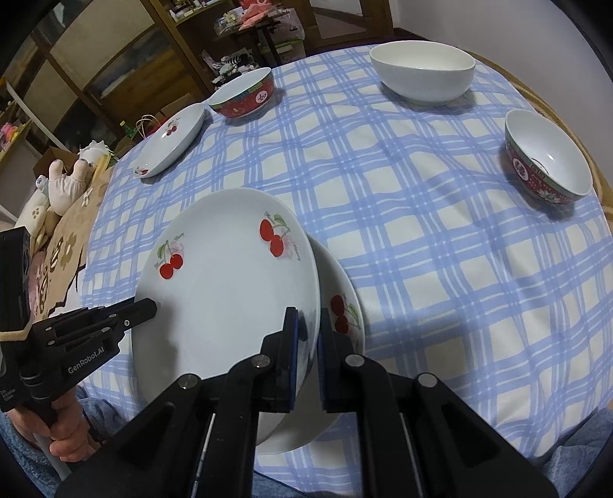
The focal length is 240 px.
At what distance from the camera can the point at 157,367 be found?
0.512 ft

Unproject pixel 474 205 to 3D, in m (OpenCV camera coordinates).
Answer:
(0.140, -0.041, 0.158)

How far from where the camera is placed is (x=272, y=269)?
150 millimetres

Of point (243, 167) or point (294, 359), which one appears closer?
point (294, 359)

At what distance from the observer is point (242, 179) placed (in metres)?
0.25

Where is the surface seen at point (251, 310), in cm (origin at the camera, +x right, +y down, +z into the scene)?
(-3.7, 3.8, 15.4)

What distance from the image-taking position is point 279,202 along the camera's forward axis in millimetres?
139

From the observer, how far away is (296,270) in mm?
135

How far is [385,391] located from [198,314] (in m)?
0.16

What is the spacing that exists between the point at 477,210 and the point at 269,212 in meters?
0.17

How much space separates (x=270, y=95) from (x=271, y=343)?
1.121 ft

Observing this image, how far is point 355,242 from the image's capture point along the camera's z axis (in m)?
0.19

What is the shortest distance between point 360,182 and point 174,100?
4.952ft

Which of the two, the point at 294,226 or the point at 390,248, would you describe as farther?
the point at 390,248

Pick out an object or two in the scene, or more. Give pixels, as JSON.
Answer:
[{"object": "smaller red bowl", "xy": [544, 157]}]

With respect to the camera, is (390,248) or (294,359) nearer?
(294,359)

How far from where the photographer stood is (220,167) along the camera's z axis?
27.5 cm

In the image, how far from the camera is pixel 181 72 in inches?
35.98
